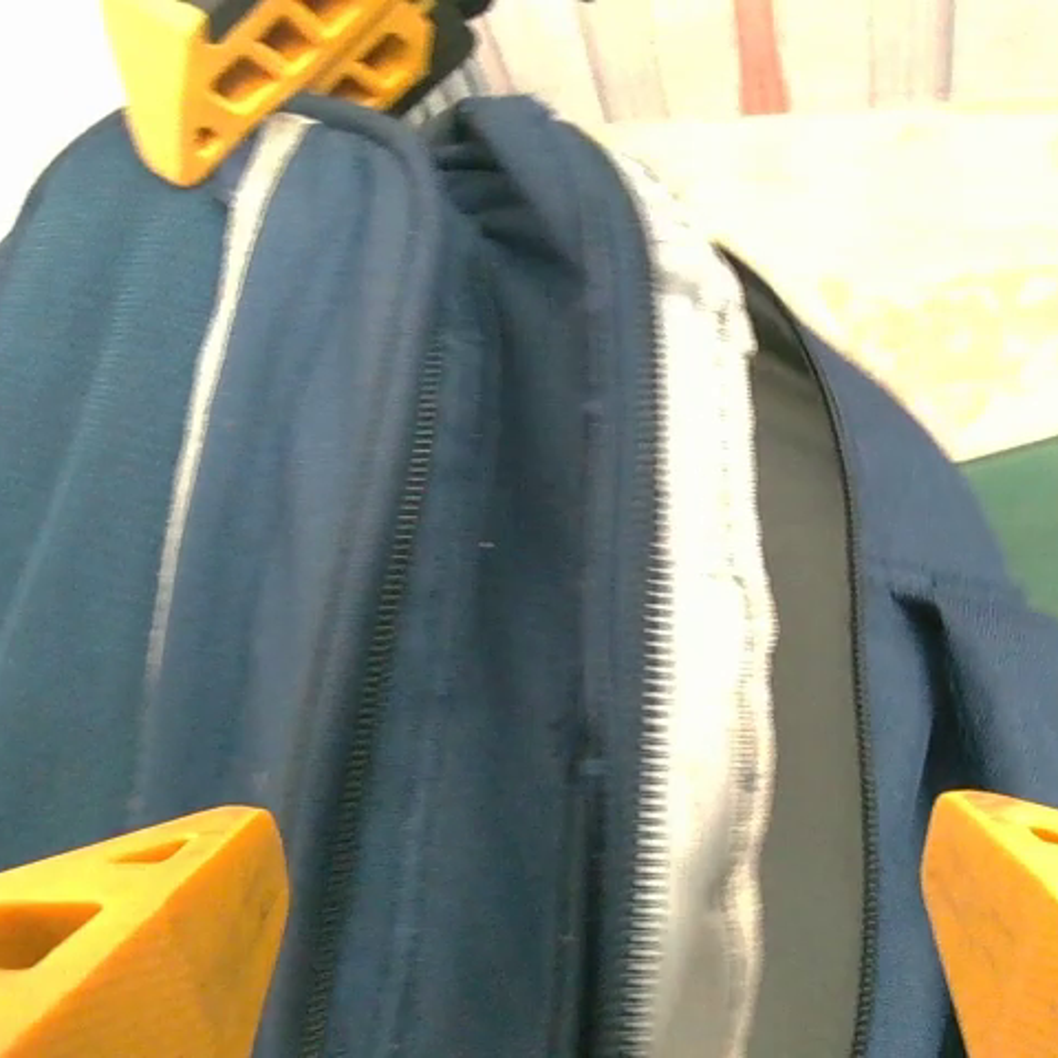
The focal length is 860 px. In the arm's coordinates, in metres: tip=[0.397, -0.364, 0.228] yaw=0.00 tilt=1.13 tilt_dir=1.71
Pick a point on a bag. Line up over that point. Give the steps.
Bag: at (400, 479)
Going straight down, the gripper lands at: (789, 1050)
Offset right in the picture: about -0.031 m
Offset up in the picture: about 0.055 m
Picture right, in the arm's axes = (cos(yaw), sin(yaw)) = (cos(0.00), sin(0.00)) = (1.000, 0.000)
Picture up, in the arm's axes = (-sin(yaw), cos(yaw)) = (0.000, 1.000)
Move = offset right * picture right + offset up * picture up = -0.031 * (1.000, 0.000) + 0.055 * (0.000, 1.000) = (-0.031, 0.055) m
Goal = tip + move = (0.397, -0.364) + (-0.031, 0.055) = (0.366, -0.309) m
Length of the move = sqrt((-0.031)^2 + 0.055^2) = 0.063 m
Lined up before moving (within 0.02 m)? 0.063 >= 0.02, so no
